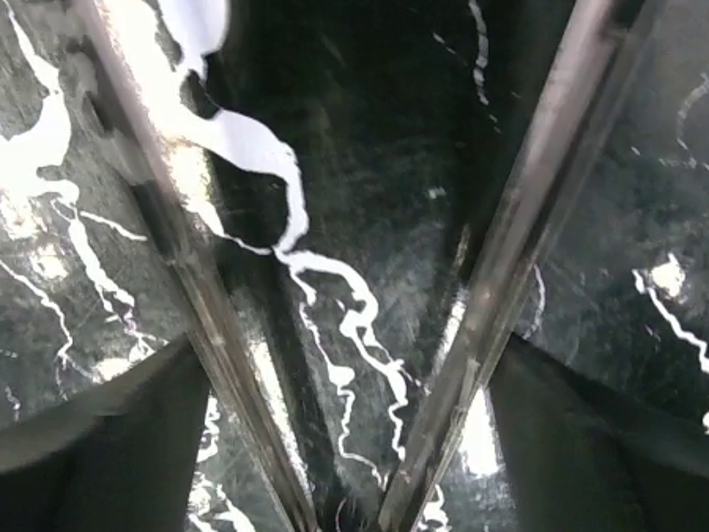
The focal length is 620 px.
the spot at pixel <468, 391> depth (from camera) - 169 mm.
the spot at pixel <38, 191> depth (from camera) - 137 mm.
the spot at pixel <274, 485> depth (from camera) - 190 mm.
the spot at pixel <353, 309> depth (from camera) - 155 mm.
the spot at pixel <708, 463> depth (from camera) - 68 mm.
